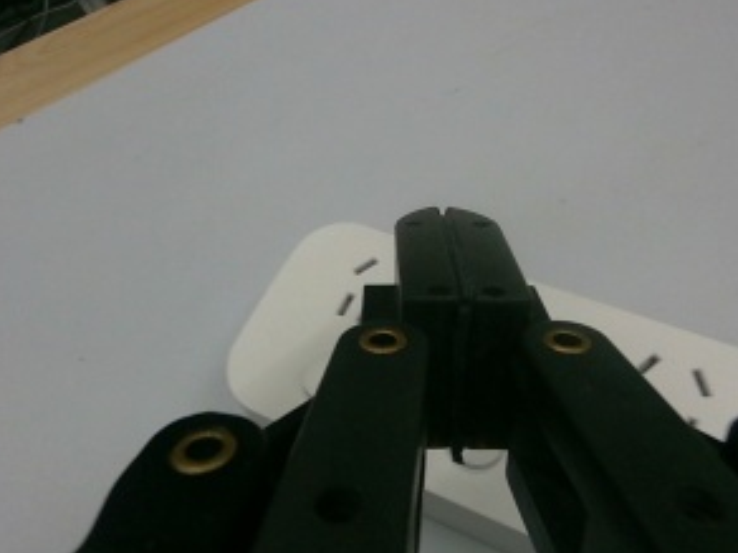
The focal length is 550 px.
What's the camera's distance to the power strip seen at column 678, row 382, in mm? Approximately 138 mm.
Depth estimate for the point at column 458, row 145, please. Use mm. I'd estimate 235 mm.
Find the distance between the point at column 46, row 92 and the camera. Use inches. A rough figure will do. Roughly 12 in.
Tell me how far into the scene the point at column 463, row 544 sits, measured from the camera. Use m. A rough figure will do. Approximately 0.15 m.
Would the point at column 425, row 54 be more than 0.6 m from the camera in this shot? no
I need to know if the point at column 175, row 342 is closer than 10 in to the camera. yes
